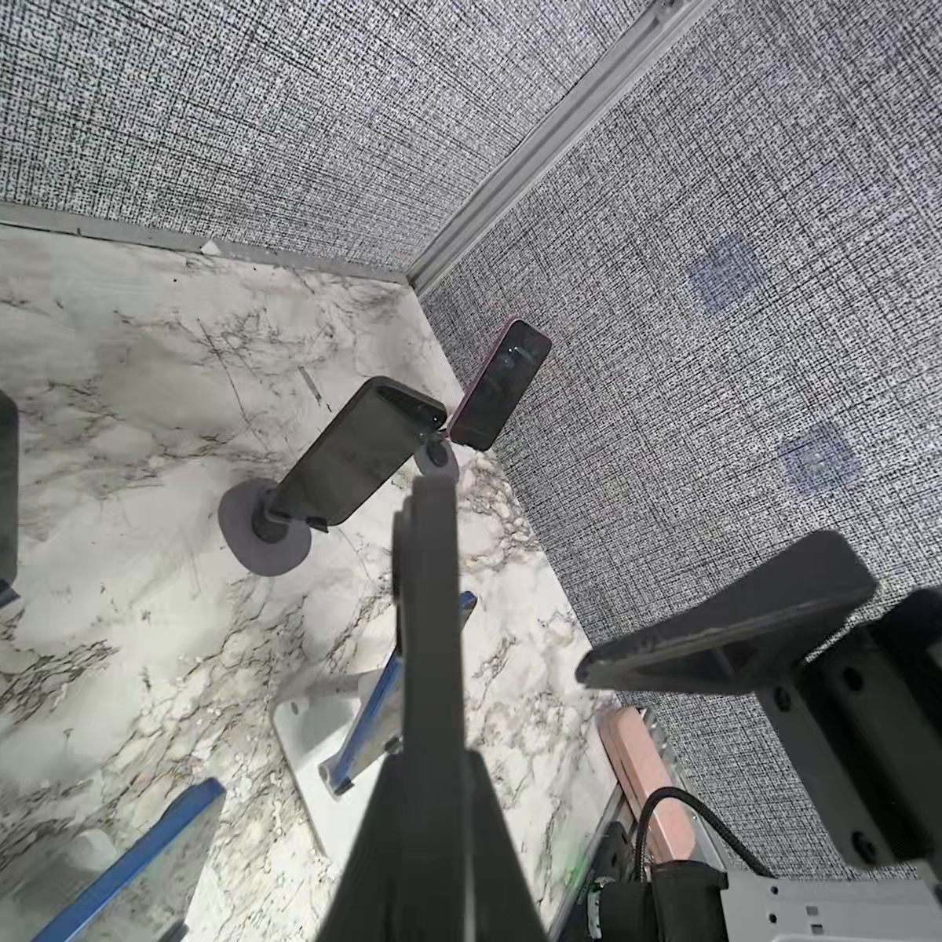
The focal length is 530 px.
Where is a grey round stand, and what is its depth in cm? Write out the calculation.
Position in the image: (268, 551)
Edge pixels: (231, 487), (291, 569)
Span in pixels = sqrt((291 - 231)^2 + (569 - 487)^2) = 102 px
Real span ≈ 8.3 cm
Distance = focal length * real span / span in pixels = 530 * 8.3 / 102 = 43.1 cm
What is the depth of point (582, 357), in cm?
75.4
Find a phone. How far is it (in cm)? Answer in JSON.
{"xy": [520, 355], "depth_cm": 58.6}
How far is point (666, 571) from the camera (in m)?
0.74
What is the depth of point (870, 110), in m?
0.54
